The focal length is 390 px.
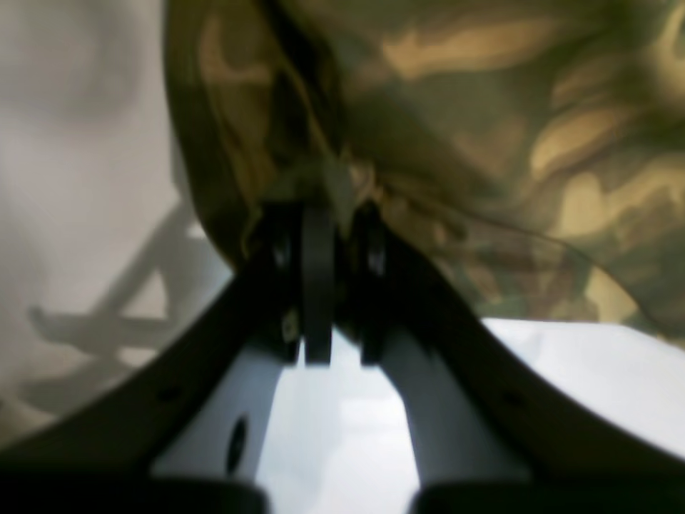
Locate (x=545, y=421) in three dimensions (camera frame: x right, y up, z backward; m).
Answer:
(0.028, -0.023, -0.054)

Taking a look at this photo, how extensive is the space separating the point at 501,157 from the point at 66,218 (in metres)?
0.141

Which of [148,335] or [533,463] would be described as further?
[148,335]

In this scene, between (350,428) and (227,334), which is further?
(350,428)

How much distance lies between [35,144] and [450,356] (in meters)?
0.138

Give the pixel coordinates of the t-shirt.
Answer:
[523,142]

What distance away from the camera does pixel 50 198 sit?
0.127m

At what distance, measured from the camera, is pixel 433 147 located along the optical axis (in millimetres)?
113

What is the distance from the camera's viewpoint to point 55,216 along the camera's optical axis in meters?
0.129

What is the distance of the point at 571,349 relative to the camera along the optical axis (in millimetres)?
139

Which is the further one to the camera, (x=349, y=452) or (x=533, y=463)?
(x=349, y=452)

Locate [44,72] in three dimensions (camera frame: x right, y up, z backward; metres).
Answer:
(-0.089, 0.055, -0.115)

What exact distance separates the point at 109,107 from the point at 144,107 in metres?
0.011

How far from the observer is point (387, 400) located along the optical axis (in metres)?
0.147

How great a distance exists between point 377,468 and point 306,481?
31mm

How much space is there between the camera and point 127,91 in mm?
115

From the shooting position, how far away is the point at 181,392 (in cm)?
5.7

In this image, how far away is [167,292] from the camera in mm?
137
